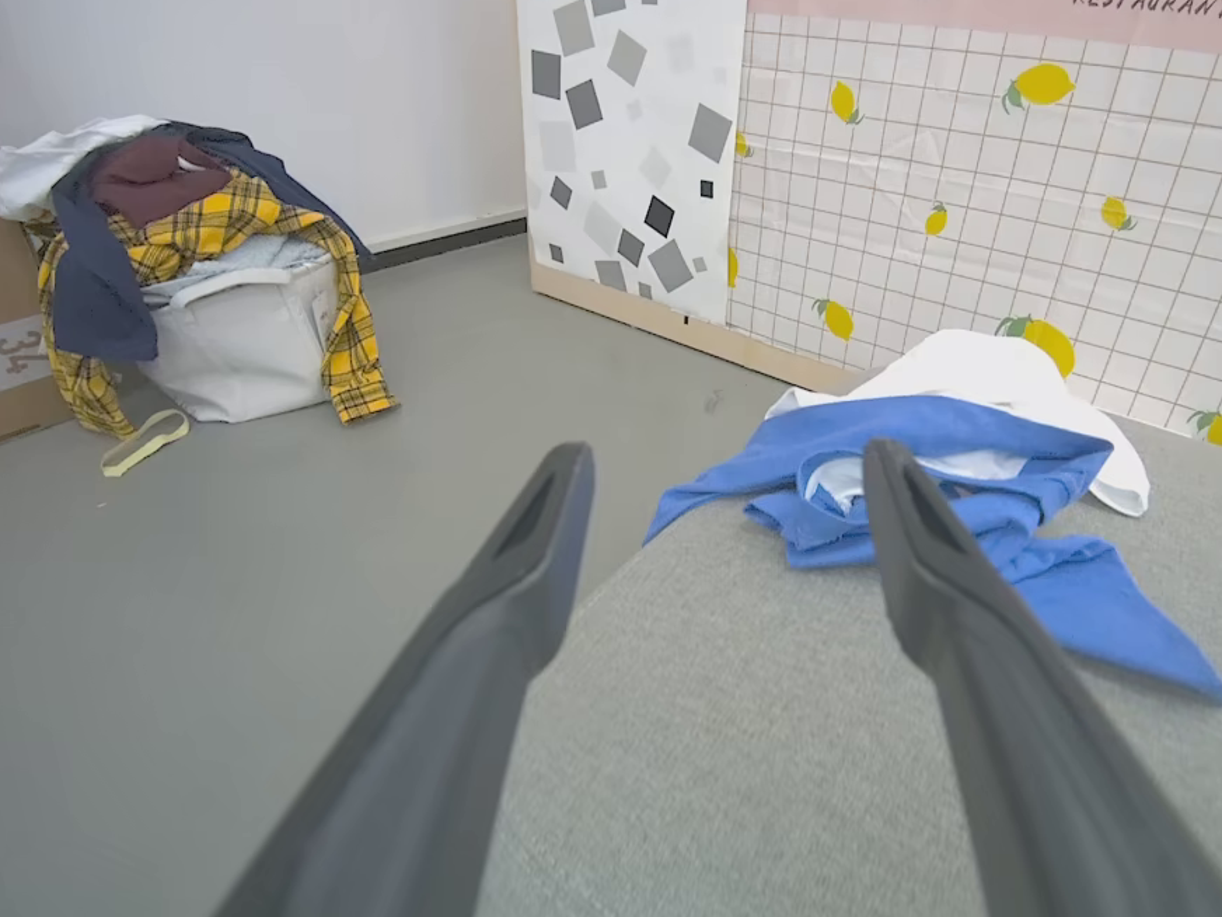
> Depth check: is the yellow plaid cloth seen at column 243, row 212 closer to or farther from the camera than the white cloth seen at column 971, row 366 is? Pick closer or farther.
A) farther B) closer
A) farther
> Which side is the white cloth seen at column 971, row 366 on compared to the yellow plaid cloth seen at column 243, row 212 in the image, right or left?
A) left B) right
B) right
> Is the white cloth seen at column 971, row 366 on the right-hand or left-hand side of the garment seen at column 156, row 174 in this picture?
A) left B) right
B) right
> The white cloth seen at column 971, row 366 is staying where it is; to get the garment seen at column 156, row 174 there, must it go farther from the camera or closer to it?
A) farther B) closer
B) closer
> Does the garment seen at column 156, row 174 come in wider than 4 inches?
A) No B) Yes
B) Yes
